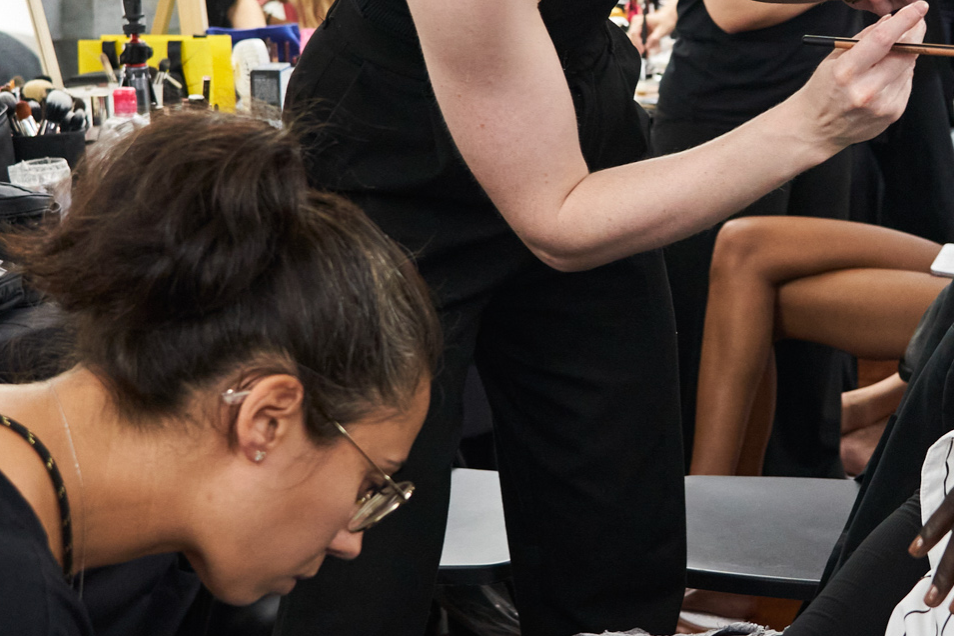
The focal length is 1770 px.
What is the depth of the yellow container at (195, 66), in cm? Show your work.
Edges: (78, 69), (233, 67)
Real size ≈ 30.3 cm
Size in the image = √((233 − 78)² + (69 − 67)²) = 155 px
Distance = focal length × real size / size in the image = 1770 × 30.3 / 155 = 346.0 cm
